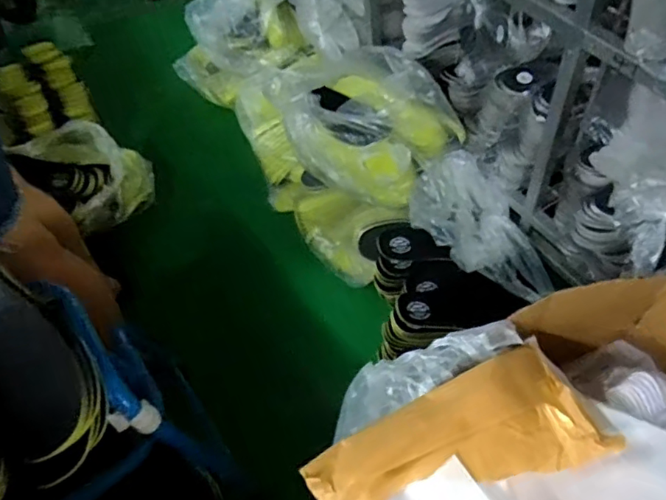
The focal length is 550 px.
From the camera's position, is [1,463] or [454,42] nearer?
[1,463]

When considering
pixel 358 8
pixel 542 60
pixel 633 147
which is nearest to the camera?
pixel 633 147

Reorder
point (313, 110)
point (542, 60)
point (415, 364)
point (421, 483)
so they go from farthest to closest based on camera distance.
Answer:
point (313, 110) > point (542, 60) > point (415, 364) > point (421, 483)

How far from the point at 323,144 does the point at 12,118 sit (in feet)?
2.878

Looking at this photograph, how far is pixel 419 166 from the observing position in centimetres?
104.0

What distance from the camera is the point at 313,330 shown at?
3.977 ft

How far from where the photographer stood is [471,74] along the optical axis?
1.069 metres

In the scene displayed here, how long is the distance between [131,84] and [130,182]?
572 mm

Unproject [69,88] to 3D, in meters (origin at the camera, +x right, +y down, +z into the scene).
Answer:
(-0.635, -0.391, 1.381)

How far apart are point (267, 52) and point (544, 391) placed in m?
1.090

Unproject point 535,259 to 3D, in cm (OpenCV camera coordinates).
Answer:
(38.1, 1.8, 101.5)

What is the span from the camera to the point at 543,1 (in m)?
0.753

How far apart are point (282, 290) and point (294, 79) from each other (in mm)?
455

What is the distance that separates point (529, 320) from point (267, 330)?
26.62 inches

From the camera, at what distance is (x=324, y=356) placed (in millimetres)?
1194

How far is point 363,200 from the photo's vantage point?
3.568 ft

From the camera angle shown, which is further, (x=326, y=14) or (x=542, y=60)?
(x=326, y=14)

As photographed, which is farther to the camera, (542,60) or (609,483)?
(542,60)

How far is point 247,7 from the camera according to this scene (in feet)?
4.463

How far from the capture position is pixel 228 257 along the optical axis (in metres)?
1.258

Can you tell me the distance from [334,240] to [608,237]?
0.538m

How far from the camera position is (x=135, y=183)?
1303 mm

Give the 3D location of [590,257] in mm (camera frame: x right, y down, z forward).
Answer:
(439, 13, 911)
